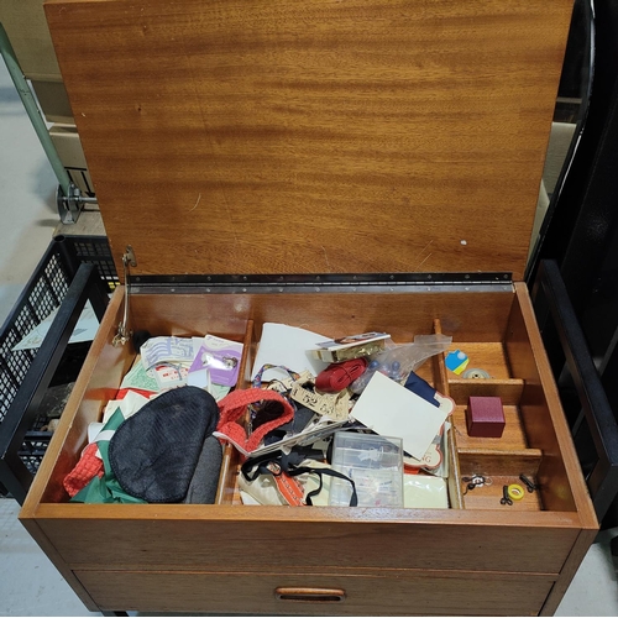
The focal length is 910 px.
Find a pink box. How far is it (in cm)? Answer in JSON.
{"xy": [485, 417], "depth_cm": 102.8}
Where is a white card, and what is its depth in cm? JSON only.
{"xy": [398, 414], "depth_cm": 102.2}
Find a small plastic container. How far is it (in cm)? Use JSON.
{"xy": [367, 470], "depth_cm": 98.4}
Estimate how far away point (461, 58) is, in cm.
90.6
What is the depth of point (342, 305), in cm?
110.1
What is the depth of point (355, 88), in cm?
93.0
